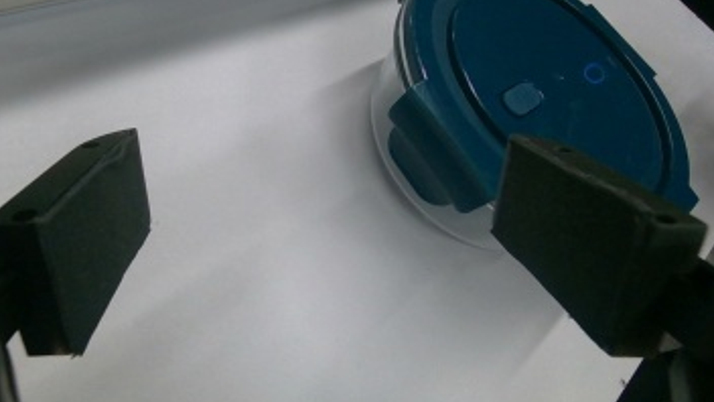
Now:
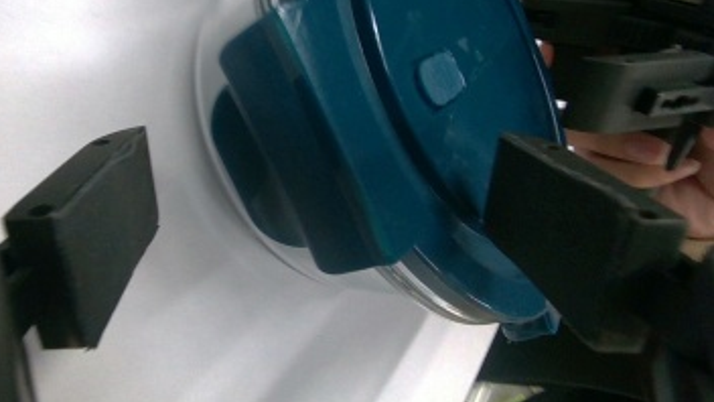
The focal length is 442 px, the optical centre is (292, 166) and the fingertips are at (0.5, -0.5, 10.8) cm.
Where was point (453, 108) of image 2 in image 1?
[534, 115]
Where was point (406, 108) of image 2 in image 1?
[496, 121]
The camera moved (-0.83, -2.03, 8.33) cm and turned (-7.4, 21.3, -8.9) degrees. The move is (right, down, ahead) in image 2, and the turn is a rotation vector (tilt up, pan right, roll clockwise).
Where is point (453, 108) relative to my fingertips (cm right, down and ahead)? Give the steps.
Match in image 1: (534, 115)
Lens distortion: small
With the camera's turn undone = (534, 115) rotated by (7.4, -21.3, 8.9) degrees = (361, 88)
Shift in x = 361 - 453 = -92 px
Pixels from centre = 361 - 292 = 69 px
Depth = (focal length * move right - pixels from centre * move ahead) / shift = (442 * (-0.83) - 69 * 8.33) / (-92) = (-366.86 - 574.77) / (-92) = -941.63 / (-92) = 10.2 cm
Right of the camera = (x - centre x) * depth / focal length = (453 - 292) * 10.2 / 442 = 3.7 cm
Down from the camera = (y - centre y) * depth / focal length = (108 - 166) * 10.2 / 442 = -1.3 cm
From the fingertips = (right, down, depth) - fingertips = (3.7, -1.3, 10.2) - (0.5, -0.5, 10.8) = (3.2, -0.8, -0.6) cm
Is that point where the fingertips would close? maybe
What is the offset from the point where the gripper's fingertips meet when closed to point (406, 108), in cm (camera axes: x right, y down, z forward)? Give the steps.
Match in image 1: (496, 121)
Lens distortion: small
With the camera's turn undone = (496, 121) rotated by (7.4, -21.3, 8.9) degrees = (329, 87)
Shift in x = 329 - 406 = -77 px
Pixels from centre = 329 - 292 = 37 px
Depth = (focal length * move right - pixels from centre * move ahead) / shift = (442 * (-0.83) - 37 * 8.33) / (-77) = (-366.86 - 308.21) / (-77) = -675.07 / (-77) = 8.8 cm
Right of the camera = (x - centre x) * depth / focal length = (406 - 292) * 8.8 / 442 = 2.3 cm
Down from the camera = (y - centre y) * depth / focal length = (108 - 166) * 8.8 / 442 = -1.2 cm
From the fingertips = (right, down, depth) - fingertips = (2.3, -1.2, 8.8) - (0.5, -0.5, 10.8) = (1.8, -0.7, -2.0) cm
Is that point where the fingertips would close? maybe
